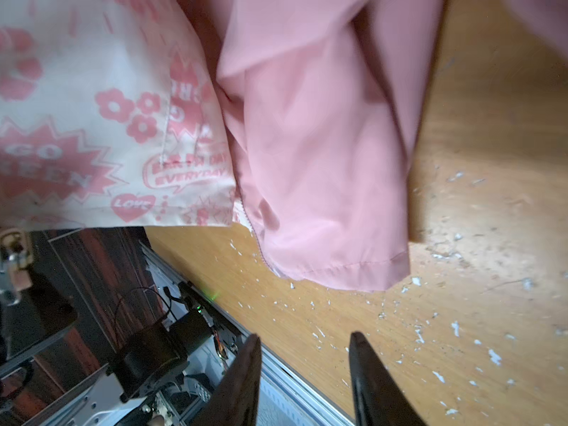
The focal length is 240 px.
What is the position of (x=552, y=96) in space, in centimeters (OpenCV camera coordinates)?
(10.9, -4.4, 8.7)

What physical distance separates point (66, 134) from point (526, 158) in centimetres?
22.8

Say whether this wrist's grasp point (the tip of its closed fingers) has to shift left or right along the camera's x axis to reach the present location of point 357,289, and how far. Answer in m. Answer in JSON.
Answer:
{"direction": "right", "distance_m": 0.046}

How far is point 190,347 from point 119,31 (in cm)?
44.7

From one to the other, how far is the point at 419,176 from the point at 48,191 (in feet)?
0.69

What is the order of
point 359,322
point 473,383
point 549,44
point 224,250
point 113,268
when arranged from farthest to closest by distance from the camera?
point 113,268
point 224,250
point 359,322
point 473,383
point 549,44

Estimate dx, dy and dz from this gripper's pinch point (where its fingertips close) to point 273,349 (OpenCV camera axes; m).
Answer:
(-0.020, 0.143, 0.268)

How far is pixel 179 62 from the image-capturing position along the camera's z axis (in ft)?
0.53

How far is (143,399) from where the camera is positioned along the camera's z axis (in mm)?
396

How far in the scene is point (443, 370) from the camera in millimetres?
171

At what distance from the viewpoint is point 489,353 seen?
144mm

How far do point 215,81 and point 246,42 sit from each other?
0.07 meters

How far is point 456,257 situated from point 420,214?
0.03 metres

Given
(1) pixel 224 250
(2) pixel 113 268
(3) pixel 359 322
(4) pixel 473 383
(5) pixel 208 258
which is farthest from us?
(2) pixel 113 268

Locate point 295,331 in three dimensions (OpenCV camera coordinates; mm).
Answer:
(16, 139, 298)

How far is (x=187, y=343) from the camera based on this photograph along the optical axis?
437mm

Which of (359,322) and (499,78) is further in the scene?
(359,322)

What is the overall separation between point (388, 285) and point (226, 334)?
38.5 centimetres

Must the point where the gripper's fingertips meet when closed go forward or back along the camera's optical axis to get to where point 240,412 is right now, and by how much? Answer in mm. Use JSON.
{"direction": "back", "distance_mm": 26}

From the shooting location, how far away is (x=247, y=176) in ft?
0.74

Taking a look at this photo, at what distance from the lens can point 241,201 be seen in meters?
0.25

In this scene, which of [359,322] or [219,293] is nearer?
[359,322]

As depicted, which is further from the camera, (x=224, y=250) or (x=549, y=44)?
(x=224, y=250)

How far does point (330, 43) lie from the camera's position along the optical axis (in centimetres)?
11.4

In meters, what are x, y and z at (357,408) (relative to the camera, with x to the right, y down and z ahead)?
(0.019, 0.047, 0.060)

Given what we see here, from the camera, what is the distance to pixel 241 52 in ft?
0.47

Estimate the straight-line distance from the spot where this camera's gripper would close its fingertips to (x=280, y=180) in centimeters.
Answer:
10.3
